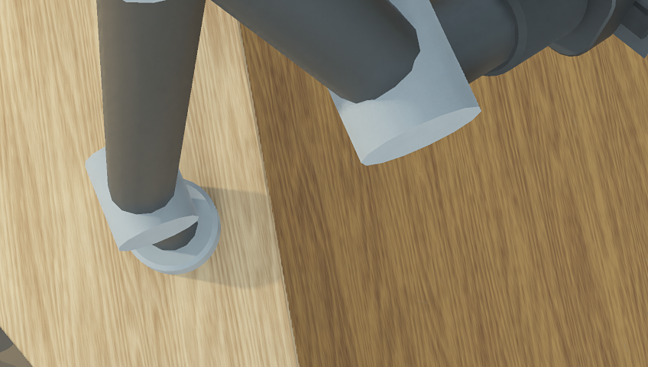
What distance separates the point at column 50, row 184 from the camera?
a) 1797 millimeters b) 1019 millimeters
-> b
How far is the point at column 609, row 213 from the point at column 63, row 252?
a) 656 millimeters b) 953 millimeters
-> b
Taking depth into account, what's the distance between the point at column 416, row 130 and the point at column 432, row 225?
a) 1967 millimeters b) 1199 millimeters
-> b
